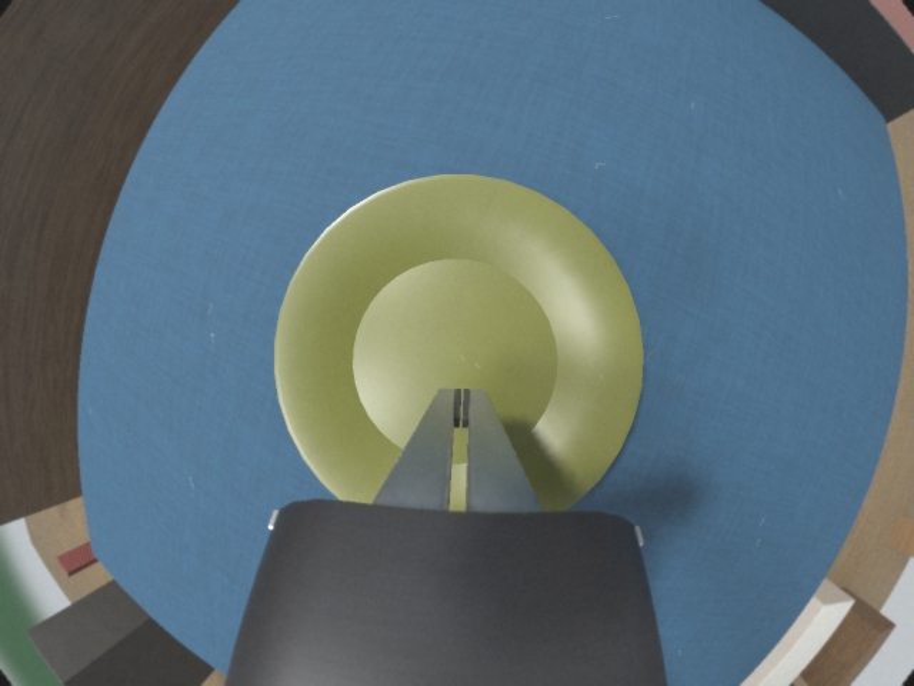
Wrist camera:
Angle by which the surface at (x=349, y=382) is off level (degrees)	22
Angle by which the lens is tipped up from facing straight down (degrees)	5
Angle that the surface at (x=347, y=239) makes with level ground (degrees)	21
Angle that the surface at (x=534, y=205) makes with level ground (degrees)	19
